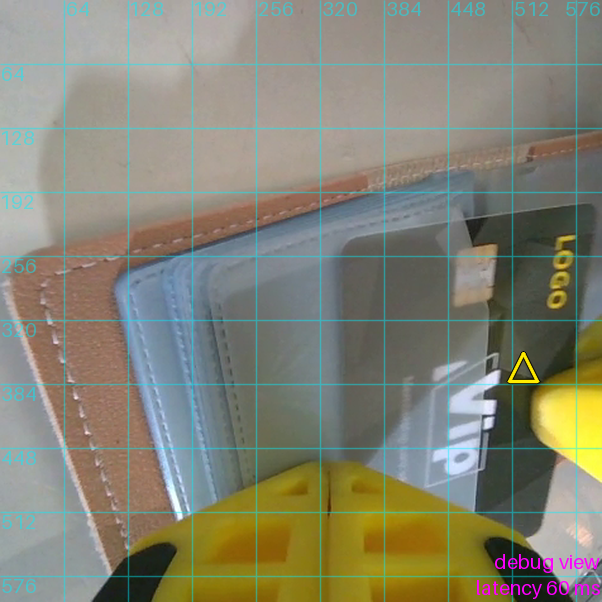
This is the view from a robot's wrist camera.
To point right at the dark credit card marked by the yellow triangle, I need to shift 43 mm to the right and 12 mm up.
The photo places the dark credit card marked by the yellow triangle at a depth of 109 mm.
